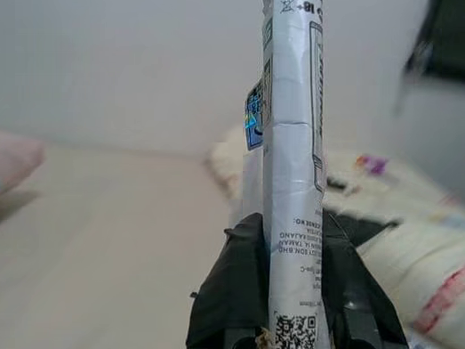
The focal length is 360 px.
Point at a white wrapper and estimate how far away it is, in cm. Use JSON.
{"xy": [292, 77], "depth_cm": 8.8}
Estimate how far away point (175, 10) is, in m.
0.85
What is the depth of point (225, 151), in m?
0.87
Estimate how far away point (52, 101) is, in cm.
85.3
